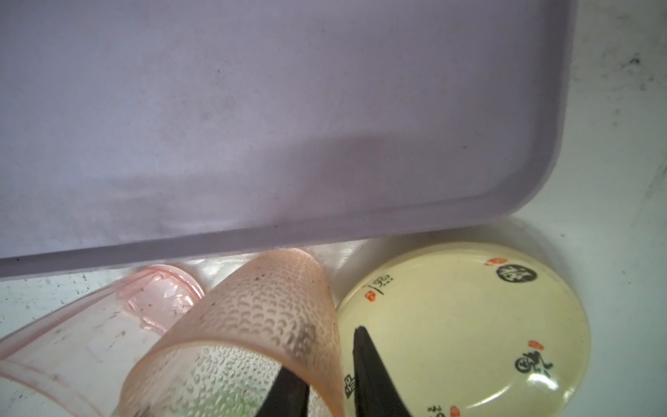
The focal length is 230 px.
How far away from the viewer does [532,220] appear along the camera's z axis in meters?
0.13

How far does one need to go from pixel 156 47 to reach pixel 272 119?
6.1 centimetres

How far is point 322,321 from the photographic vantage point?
9.2 centimetres

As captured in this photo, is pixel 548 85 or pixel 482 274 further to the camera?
pixel 482 274

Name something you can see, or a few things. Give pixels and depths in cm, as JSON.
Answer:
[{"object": "cream plate", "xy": [451, 325], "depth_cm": 14.8}]

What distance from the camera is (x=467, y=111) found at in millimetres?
110

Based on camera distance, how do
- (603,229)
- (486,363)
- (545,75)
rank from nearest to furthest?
(545,75) → (603,229) → (486,363)

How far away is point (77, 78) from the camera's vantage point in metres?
0.12

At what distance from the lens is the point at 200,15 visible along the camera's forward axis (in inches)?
4.14

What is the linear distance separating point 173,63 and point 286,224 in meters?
0.09

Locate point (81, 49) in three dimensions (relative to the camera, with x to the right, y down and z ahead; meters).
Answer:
(-0.120, -0.070, 0.112)

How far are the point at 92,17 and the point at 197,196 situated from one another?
0.09 metres

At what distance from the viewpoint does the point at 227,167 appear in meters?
0.12

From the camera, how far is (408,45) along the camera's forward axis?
10.4 cm

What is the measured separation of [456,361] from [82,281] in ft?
0.83

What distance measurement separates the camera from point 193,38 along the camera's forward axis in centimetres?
10.8

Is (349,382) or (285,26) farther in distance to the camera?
(349,382)

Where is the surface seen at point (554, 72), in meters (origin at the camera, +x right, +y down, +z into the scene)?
(0.096, -0.053, 0.100)
